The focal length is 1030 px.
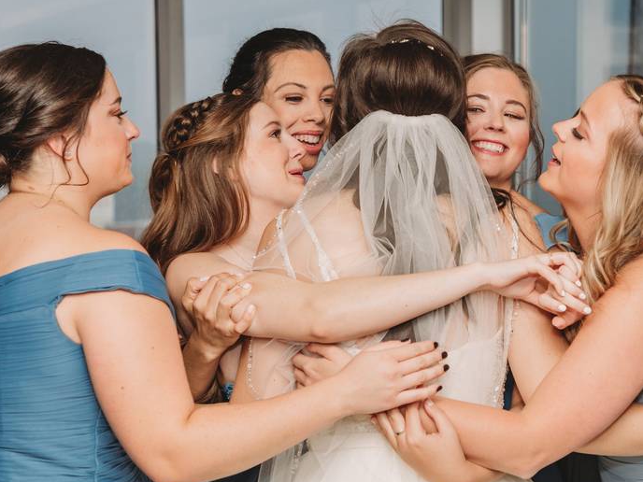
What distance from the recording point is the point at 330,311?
178 cm

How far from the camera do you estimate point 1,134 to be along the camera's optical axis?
1.75 m

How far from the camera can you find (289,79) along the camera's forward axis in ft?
9.30

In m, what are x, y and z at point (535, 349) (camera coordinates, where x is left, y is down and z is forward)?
(-0.40, 0.20, 1.91)

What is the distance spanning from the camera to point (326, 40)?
4290mm

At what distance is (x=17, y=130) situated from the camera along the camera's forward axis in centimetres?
175

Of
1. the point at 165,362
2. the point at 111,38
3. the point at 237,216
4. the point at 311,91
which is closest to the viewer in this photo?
the point at 165,362

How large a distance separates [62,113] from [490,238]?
79 cm

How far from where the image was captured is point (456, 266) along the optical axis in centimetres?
183

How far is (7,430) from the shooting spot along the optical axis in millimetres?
1733

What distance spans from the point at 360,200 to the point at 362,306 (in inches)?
8.4

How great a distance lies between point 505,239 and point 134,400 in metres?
0.74

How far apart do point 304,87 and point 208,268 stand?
0.78 meters

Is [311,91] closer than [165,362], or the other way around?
[165,362]

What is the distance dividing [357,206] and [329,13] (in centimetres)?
261

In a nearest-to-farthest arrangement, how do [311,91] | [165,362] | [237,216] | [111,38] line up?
[165,362] < [237,216] < [311,91] < [111,38]

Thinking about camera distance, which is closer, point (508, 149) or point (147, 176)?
point (508, 149)

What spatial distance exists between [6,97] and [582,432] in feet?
3.80

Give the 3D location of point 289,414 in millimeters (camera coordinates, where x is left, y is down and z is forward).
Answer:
(53, 287, 1711)

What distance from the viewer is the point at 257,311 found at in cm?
188

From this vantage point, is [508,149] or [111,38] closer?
[508,149]

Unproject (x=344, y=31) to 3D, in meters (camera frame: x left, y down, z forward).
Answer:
(-0.10, -0.89, 4.35)

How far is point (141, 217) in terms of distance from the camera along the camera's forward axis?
404cm
